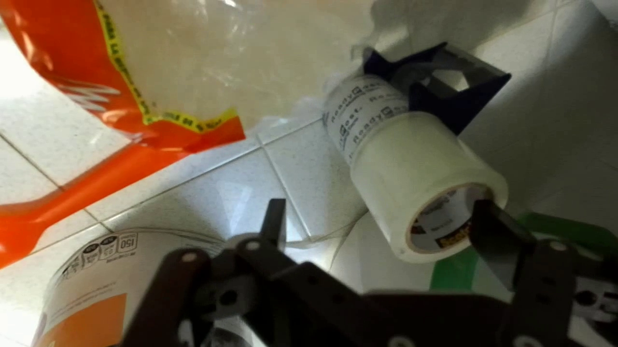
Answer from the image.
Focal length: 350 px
Operator: How far back from the lens is the bag seen at (207, 62)? A rough figure will do. Spell it out.
Robot: thirteen centimetres
Operator: How far away from the viewer does the tape seen at (414, 169) sit? A rough figure will do. Spell it out.
Robot: sixteen centimetres
Operator: Checking: how far is the spoon seen at (103, 177) from the tape seen at (414, 169)? A rough figure will do. Spell it out.
Robot: seventeen centimetres
